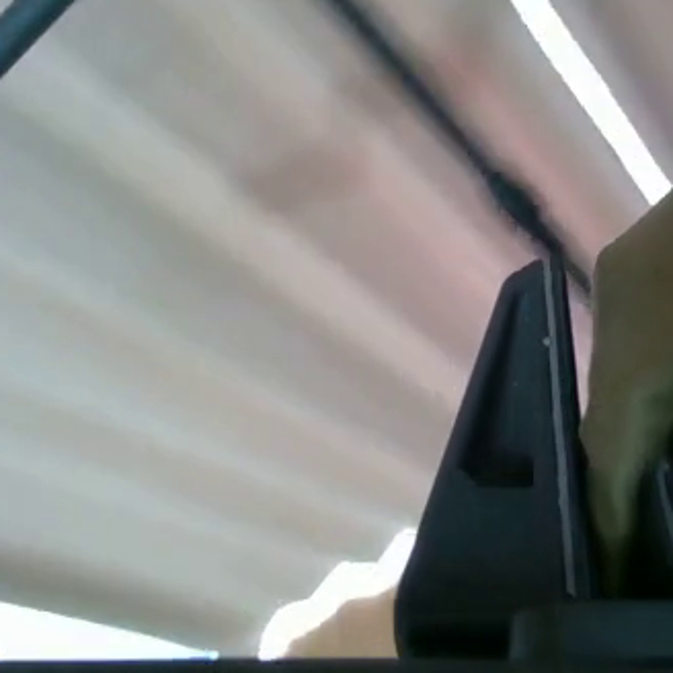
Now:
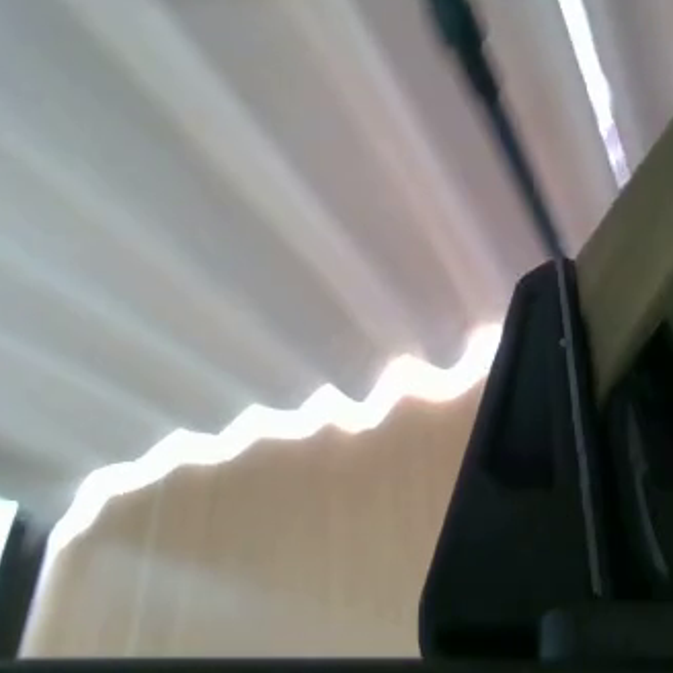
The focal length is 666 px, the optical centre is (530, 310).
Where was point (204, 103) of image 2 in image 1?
[320, 293]
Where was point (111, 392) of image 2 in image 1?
[279, 547]
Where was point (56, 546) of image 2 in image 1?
out of view
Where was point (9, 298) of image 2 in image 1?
[188, 482]
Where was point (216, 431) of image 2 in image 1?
[373, 565]
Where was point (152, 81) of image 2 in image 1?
[277, 285]
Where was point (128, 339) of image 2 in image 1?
[287, 498]
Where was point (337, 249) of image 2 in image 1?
[452, 385]
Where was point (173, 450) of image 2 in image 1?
[338, 588]
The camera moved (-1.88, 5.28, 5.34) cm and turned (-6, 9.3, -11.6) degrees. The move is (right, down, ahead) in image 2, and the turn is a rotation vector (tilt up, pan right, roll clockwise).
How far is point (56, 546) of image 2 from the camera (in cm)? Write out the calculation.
Same point in image 1: out of view, so can't triangulate
Depth by eye: about 135.3 cm
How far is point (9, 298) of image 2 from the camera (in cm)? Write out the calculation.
Same point in image 1: (188, 482)
Lens distortion: too large to triangulate
Depth by eye: about 86.0 cm
